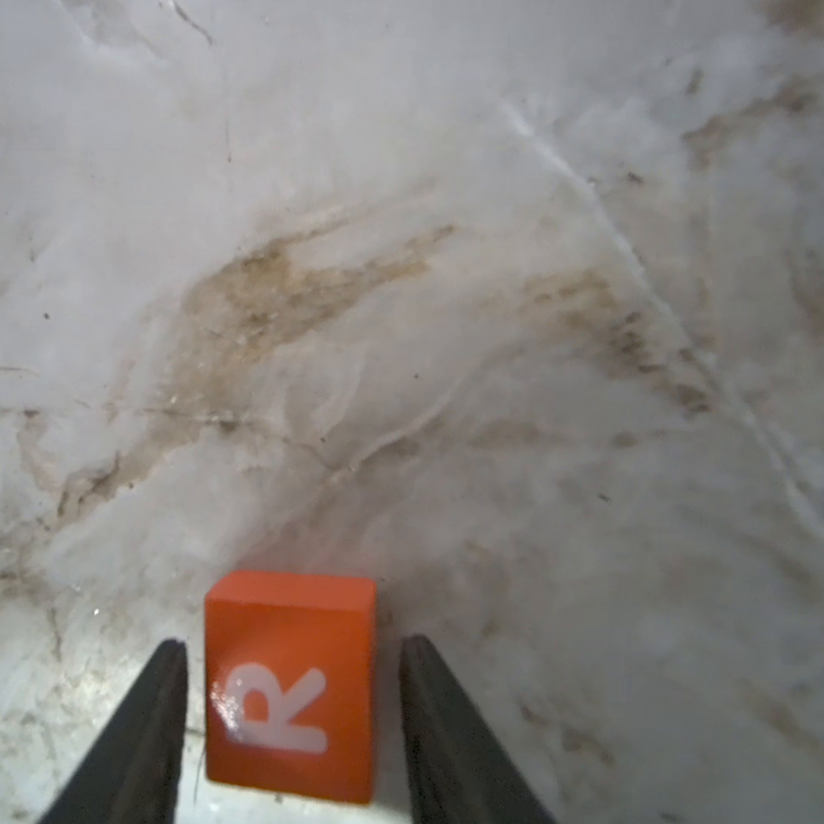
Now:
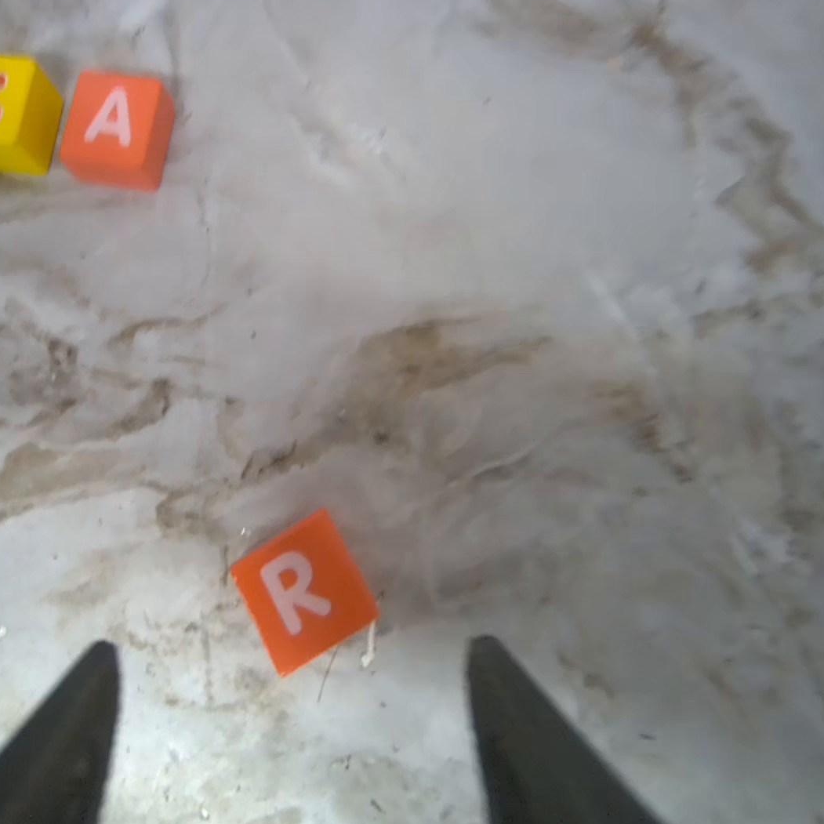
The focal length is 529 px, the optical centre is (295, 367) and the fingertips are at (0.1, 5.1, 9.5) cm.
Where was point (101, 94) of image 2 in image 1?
out of view
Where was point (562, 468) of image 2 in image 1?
[495, 424]
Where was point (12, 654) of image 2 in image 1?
out of view
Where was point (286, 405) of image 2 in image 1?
[99, 405]
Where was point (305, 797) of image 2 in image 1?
out of view
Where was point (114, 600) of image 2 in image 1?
out of view
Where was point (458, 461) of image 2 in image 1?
[339, 441]
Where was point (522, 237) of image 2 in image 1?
[392, 77]
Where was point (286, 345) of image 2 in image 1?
[88, 321]
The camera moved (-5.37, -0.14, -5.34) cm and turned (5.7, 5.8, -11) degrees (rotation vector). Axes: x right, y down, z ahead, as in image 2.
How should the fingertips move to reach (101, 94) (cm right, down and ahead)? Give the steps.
Same point in image 1: out of view, so can't triangulate
Depth by eye: about 17.2 cm
Right of the camera: about -6.3 cm
Down from the camera: about -8.3 cm
Offset = (right, down, depth) - fingertips = (-6.3, -8.3, 17.2) - (0.1, 5.1, 9.5) = (-6.4, -13.4, 7.7) cm
Would the fingertips close on that exact spot? no
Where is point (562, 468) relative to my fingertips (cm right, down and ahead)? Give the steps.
Same point in image 1: (495, 424)
Lens distortion: small
Without the rotation = (495, 424) rotated by (-5.7, -5.8, 11) degrees = (420, 507)
Shift in x = 420 - 562 = -142 px
Pixels from centre = 420 - 295 = 125 px
Depth = (focal length * move right - pixels from centre * move ahead) / shift = (529 * (-5.37) - 125 * (-5.34)) / (-142) = (-2840.73 - (-667.5)) / (-142) = -2173.23 / (-142) = 15.3 cm
Right of the camera: about 7.8 cm
Down from the camera: about 2.7 cm
Offset = (right, down, depth) - fingertips = (7.8, 2.7, 15.3) - (0.1, 5.1, 9.5) = (7.7, -2.4, 5.8) cm
Would the fingertips close on that exact spot? no
